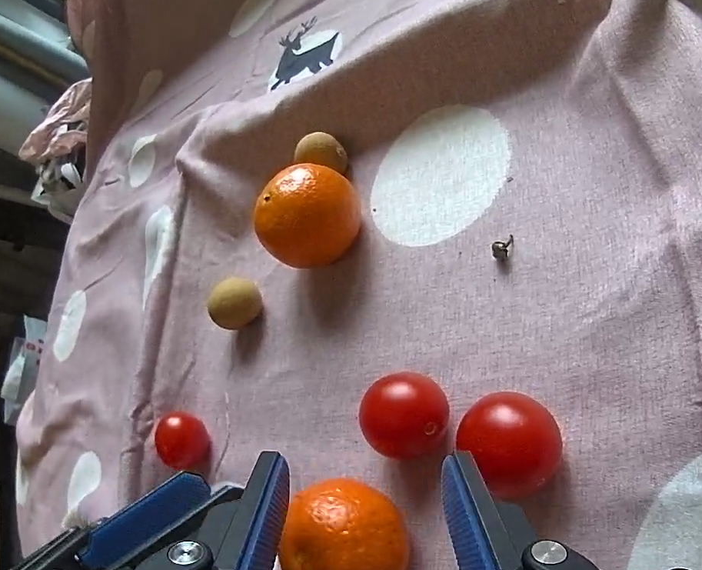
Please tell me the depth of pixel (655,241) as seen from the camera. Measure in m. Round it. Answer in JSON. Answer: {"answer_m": 0.11}
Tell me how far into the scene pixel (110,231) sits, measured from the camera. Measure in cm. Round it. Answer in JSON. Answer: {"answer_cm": 39}
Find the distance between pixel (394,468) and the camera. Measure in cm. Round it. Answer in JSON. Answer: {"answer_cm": 15}
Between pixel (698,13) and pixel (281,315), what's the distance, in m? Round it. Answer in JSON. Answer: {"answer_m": 0.22}
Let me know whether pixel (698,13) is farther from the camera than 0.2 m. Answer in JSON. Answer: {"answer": false}
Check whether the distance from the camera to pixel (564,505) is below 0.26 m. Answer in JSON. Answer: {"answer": true}
